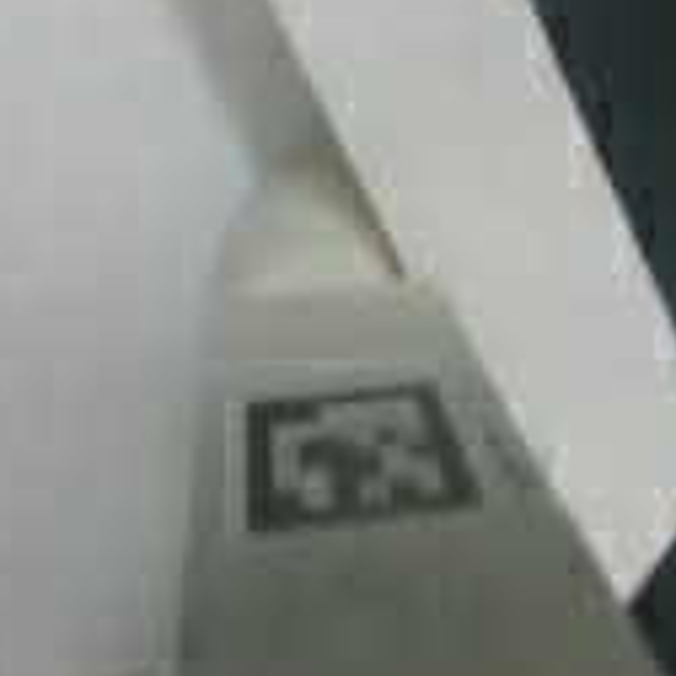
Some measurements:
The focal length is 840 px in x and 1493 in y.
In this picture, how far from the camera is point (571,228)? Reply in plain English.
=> From the look of it, point (571,228) is 0.123 meters from the camera.
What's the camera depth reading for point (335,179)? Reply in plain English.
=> Looking through the camera, point (335,179) is about 0.143 meters away.
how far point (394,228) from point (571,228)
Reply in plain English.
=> The direct distance between point (394,228) and point (571,228) works out to 0.026 meters.
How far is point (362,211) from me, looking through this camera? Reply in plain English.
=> From the look of it, point (362,211) is 0.134 meters from the camera.
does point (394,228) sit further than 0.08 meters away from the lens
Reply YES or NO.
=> YES.
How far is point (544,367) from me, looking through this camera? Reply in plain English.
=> In camera coordinates, point (544,367) has a depth of 0.127 meters.
